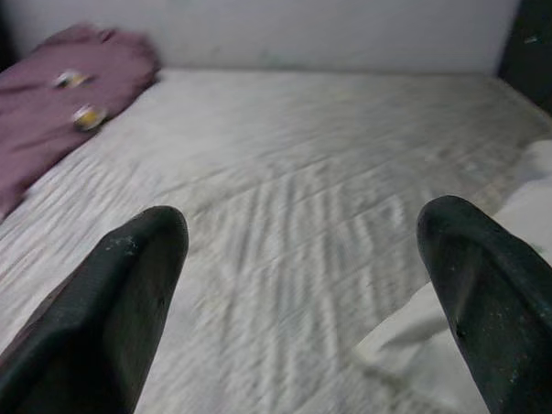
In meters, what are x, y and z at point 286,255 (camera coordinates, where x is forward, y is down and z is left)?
(0.588, 0.076, -0.016)

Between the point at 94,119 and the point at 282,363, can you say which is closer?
the point at 282,363

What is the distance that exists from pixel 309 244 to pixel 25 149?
682 millimetres

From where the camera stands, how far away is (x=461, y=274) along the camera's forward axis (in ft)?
0.260

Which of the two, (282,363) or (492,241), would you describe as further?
(282,363)

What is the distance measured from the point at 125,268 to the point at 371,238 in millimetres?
581

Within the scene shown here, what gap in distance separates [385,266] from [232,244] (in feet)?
0.801

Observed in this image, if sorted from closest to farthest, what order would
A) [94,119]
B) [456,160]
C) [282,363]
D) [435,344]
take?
1. [435,344]
2. [282,363]
3. [456,160]
4. [94,119]

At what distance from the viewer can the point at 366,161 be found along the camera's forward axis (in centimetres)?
82.2

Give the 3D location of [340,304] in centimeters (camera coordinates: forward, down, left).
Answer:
(50.8, 13.3, -8.8)

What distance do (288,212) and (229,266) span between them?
163 mm

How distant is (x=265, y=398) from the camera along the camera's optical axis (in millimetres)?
407

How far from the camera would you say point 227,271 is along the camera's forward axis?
1.838 ft

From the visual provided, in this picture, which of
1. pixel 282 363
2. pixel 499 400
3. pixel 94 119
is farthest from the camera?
pixel 94 119

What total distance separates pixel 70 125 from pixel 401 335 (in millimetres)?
899

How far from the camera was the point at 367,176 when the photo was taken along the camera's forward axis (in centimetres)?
77.3

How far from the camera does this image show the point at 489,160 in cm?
82.2

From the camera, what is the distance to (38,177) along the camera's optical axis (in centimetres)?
77.7

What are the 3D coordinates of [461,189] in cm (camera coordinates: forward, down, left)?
(73.6, -3.5, -36.9)

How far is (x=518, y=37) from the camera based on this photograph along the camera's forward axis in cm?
113.5

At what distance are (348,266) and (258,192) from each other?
0.243m

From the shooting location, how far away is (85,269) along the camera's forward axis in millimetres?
67
